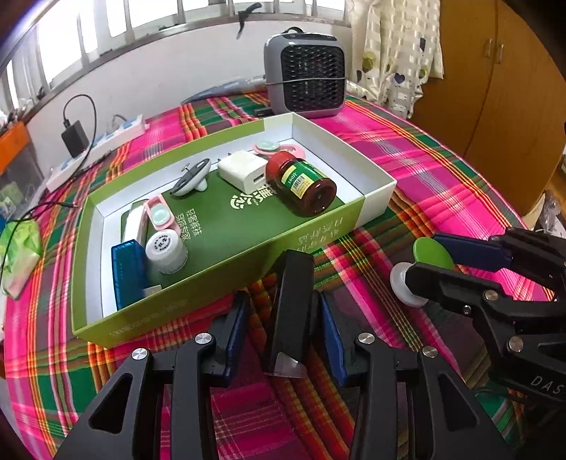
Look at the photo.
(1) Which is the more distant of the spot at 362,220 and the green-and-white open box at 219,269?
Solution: The spot at 362,220, it's more distant.
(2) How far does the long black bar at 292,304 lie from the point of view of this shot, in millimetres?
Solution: Maybe 100 mm.
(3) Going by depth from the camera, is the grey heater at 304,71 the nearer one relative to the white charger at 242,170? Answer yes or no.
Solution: no
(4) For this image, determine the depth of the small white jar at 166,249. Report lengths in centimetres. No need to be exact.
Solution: It's about 13 cm away.
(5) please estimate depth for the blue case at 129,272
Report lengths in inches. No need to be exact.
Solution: 5 in, roughly.
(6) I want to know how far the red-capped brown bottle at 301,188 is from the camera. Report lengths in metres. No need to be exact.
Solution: Roughly 0.15 m from the viewpoint.
